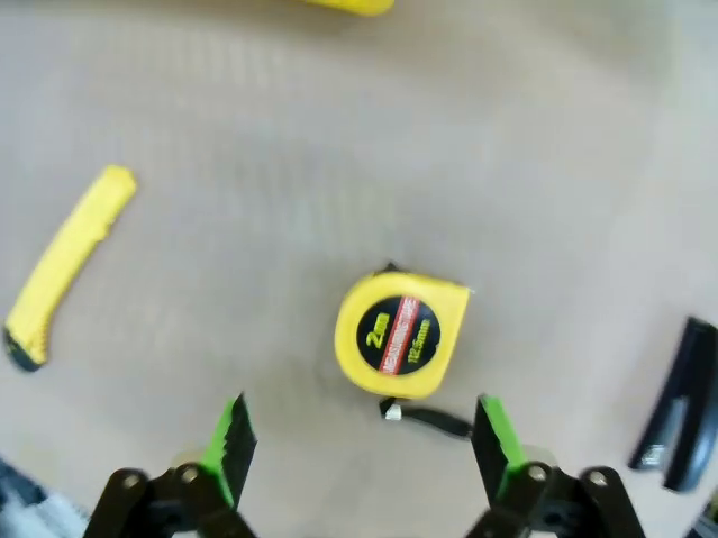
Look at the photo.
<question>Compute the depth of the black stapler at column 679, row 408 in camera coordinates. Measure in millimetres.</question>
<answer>around 208 mm</answer>
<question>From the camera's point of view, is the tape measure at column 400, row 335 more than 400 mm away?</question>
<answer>no</answer>
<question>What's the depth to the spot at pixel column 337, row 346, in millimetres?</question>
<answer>around 187 mm</answer>
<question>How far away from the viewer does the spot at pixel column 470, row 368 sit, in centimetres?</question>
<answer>around 21.3 cm</answer>
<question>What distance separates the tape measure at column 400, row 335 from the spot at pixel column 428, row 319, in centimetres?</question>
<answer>around 1.5 cm</answer>
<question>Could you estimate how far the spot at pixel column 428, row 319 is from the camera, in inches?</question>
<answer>around 7.3 in</answer>
